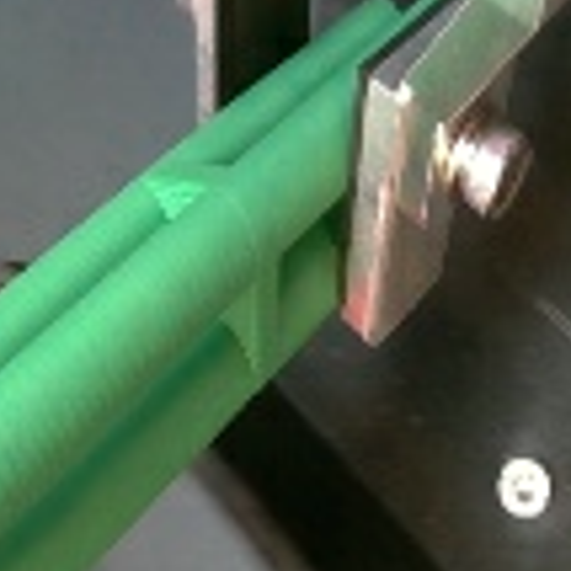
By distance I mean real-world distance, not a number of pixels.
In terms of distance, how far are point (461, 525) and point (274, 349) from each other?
0.258ft

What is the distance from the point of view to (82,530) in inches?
4.57

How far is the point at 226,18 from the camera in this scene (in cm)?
14.6

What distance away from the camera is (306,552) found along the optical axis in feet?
0.525

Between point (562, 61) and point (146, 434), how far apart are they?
10.5cm

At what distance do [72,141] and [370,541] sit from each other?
147mm

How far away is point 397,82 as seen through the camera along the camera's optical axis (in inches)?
4.73

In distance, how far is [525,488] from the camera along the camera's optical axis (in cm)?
18.4

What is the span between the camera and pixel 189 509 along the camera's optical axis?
0.240 m

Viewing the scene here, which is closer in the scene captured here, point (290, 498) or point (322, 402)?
point (290, 498)

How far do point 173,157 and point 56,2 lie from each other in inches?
6.59

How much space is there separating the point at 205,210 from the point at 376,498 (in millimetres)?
101

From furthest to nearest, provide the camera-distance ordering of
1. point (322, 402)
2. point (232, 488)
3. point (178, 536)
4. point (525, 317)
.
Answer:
point (178, 536)
point (322, 402)
point (525, 317)
point (232, 488)

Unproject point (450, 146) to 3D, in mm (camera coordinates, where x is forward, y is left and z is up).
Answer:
(122, -24, 15)

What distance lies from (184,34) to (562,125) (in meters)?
0.118

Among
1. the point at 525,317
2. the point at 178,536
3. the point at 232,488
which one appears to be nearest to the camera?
the point at 232,488

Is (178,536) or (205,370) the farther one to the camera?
(178,536)

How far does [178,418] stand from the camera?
12.6cm

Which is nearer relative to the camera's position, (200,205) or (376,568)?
(200,205)

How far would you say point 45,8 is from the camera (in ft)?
0.924

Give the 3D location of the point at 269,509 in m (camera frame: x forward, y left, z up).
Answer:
(0.164, 0.003, -0.034)

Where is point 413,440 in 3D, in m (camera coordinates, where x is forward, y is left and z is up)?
(0.200, -0.031, -0.028)

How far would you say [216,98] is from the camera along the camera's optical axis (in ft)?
0.501
